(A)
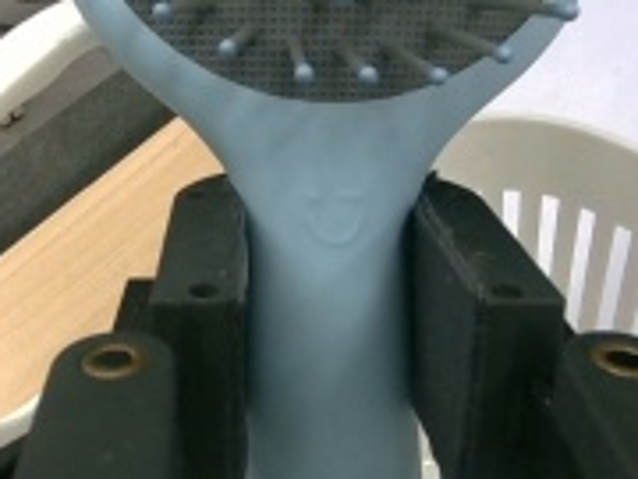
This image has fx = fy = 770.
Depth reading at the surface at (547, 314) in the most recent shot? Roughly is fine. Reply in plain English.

Roughly 8 cm from the viewpoint.

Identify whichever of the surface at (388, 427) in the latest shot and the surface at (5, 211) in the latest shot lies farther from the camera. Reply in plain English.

The farther one is the surface at (5, 211) in the latest shot.

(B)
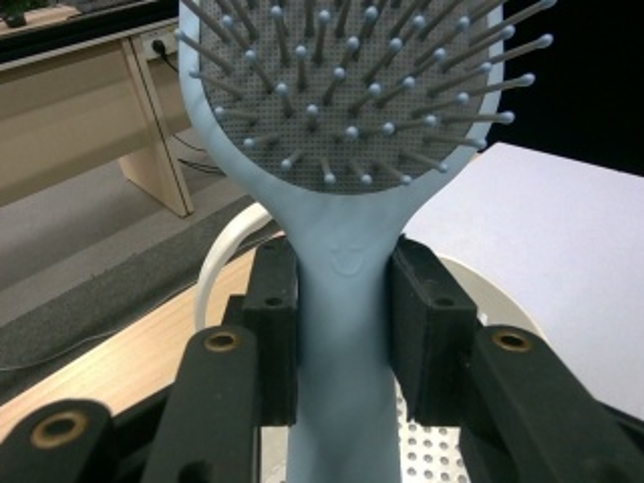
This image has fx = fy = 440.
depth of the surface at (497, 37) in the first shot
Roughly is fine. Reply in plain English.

About 9 cm from the camera.

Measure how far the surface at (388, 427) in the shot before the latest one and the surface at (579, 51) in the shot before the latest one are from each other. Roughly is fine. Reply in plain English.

Roughly 30 cm in a straight line.

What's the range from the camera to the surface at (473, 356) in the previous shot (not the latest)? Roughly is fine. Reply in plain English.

Somewhere near 8 cm.

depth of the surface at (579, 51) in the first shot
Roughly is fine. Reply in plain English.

The depth is 35 cm.

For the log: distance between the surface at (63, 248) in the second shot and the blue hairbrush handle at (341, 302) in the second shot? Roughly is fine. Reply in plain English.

approx 186 cm

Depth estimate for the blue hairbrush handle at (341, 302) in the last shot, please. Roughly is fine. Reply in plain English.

9 cm.

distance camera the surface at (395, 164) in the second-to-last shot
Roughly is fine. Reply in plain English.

Depth: 9 cm.

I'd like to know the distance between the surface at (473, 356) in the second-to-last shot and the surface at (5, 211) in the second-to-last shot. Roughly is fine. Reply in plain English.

They're about 149 cm apart.

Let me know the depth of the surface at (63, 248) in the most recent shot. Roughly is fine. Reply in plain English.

The depth is 165 cm.

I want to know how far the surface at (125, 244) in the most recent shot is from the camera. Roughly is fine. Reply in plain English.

I'd estimate 164 cm.

